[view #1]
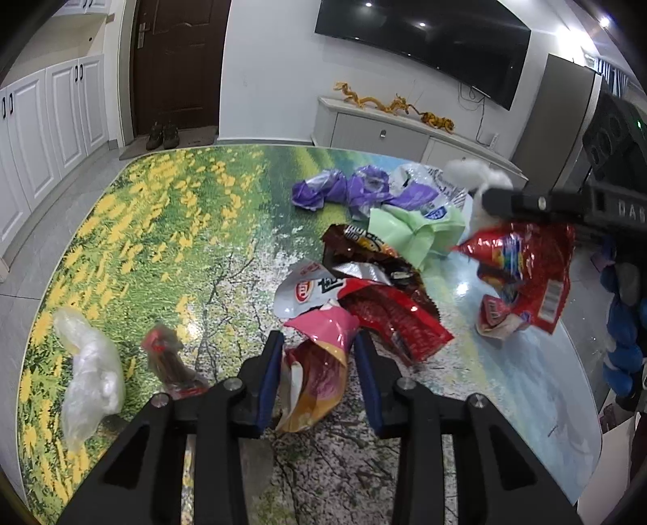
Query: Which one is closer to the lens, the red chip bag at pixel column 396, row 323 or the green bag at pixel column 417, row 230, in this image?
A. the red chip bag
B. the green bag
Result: A
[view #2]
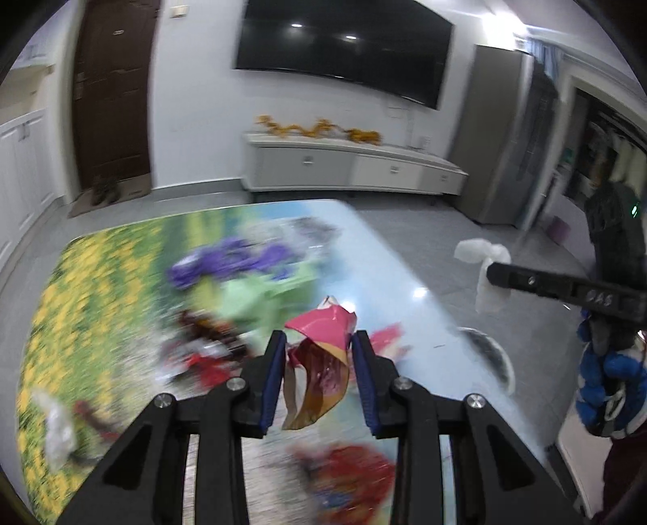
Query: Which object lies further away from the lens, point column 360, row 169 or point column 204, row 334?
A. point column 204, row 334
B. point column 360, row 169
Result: B
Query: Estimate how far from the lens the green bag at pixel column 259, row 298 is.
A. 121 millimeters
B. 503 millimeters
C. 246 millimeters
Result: C
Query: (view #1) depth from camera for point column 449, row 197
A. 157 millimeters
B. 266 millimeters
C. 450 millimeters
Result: B
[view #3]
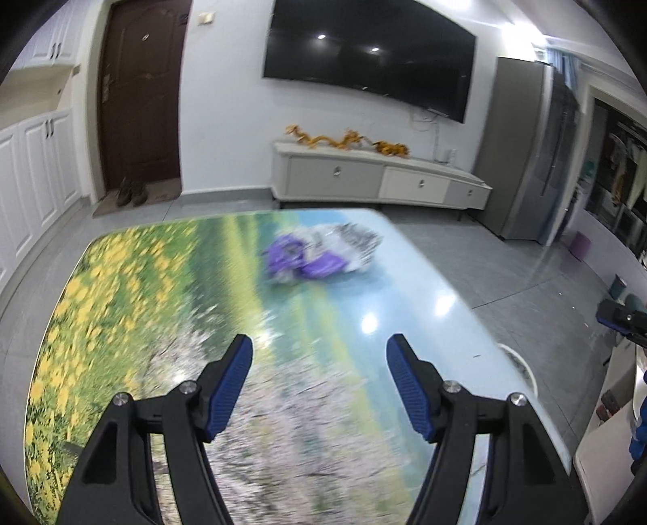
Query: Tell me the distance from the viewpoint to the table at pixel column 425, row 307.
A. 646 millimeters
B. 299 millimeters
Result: B
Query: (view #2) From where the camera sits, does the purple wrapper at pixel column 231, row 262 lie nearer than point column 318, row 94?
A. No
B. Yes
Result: B
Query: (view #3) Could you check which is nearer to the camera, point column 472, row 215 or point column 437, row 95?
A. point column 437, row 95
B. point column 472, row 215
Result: A
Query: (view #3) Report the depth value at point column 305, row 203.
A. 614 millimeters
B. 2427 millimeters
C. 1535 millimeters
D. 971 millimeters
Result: C
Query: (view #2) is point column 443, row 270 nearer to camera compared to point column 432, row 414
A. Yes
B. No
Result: B
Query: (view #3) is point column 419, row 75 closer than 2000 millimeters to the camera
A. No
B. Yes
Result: B
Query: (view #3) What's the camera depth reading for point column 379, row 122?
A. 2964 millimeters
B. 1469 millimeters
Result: B
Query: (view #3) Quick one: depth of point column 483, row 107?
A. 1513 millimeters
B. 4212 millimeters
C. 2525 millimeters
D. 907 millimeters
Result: A
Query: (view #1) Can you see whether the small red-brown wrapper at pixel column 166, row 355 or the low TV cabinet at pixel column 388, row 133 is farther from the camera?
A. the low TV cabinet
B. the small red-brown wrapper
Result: A
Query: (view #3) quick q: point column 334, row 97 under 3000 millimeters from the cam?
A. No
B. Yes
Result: B
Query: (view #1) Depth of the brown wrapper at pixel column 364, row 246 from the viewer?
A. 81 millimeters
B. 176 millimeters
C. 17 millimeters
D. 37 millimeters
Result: B
